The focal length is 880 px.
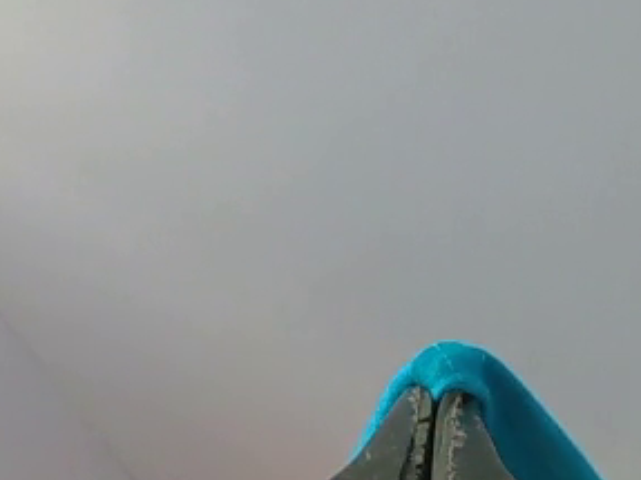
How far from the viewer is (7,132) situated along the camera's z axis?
91.9cm

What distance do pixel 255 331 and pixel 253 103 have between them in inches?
10.01

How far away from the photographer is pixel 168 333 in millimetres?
981

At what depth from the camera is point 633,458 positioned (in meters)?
0.809

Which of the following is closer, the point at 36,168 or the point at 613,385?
the point at 613,385

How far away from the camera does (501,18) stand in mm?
651

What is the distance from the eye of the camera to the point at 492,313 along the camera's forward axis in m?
0.791

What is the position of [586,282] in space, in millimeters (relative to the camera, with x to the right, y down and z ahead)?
(228, 36, 733)

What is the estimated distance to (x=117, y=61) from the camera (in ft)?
2.685

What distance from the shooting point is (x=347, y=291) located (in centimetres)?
84.5

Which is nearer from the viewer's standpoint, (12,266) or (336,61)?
(336,61)

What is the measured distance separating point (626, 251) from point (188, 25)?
1.342 feet

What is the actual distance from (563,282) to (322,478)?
0.407 metres

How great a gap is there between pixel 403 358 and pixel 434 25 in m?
0.335

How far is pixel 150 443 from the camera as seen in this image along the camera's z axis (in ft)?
3.600

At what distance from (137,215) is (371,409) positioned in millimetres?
304

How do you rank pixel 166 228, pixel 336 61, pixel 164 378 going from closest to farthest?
pixel 336 61
pixel 166 228
pixel 164 378

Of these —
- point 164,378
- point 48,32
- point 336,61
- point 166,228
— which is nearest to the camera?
point 336,61

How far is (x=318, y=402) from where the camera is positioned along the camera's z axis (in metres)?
0.941

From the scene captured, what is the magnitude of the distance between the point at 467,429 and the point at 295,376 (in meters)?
0.825

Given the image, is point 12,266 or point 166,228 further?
point 12,266

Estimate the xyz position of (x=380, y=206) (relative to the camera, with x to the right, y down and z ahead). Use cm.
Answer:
(5.4, -2.9, 78.3)

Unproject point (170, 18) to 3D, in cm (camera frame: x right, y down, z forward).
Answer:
(-12.1, -18.2, 77.2)
